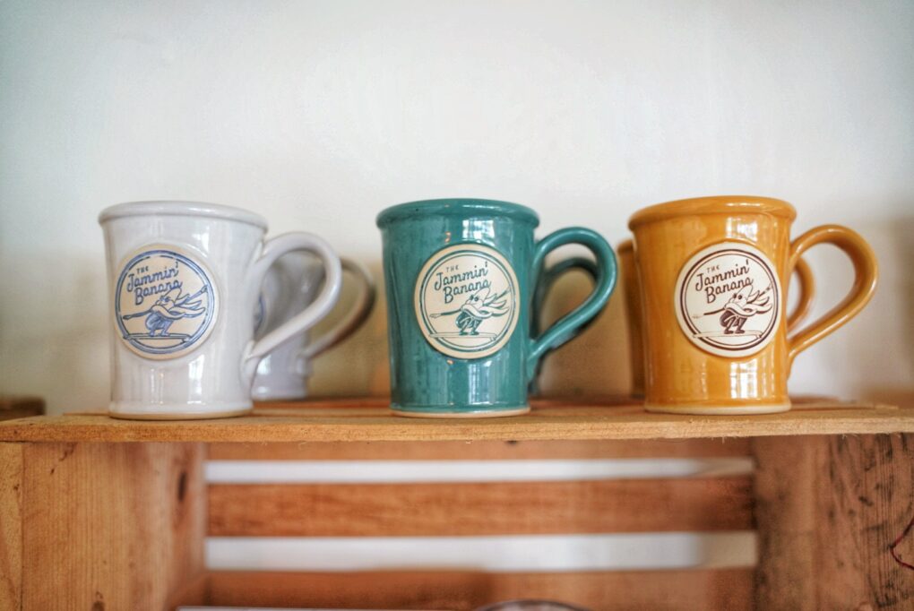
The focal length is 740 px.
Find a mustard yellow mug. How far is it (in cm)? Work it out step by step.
Pixel: (730, 301)
Endpoints: (672, 411), (781, 201)
Span in pixels = sqrt((781 - 672)**2 + (411 - 201)**2) = 237 px
Real span ~ 12.4 cm
Depth = focal length * real span / span in pixels = 740 * 12.4 / 237 = 38.7 cm
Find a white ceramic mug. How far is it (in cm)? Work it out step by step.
Pixel: (195, 306)
Endpoints: (151, 417), (232, 209)
Span in pixels = sqrt((232 - 151)**2 + (417 - 209)**2) = 223 px
Real span ~ 11.6 cm
Depth = focal length * real span / span in pixels = 740 * 11.6 / 223 = 38.5 cm
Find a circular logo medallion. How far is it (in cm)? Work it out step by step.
Pixel: (728, 299)
Endpoints: (722, 242), (735, 357)
Span in pixels = sqrt((735 - 722)**2 + (357 - 242)**2) = 116 px
Real span ~ 5.9 cm
Depth = focal length * real span / span in pixels = 740 * 5.9 / 116 = 37.6 cm
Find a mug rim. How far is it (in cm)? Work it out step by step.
Pixel: (713, 208)
Endpoints: (629, 219), (789, 204)
Span in pixels = sqrt((789 - 629)**2 + (219 - 204)**2) = 161 px
Real span ~ 8.4 cm
Depth = focal length * real span / span in pixels = 740 * 8.4 / 161 = 38.6 cm
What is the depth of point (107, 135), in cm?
53.6
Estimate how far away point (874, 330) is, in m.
0.518
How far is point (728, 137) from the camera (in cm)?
52.8
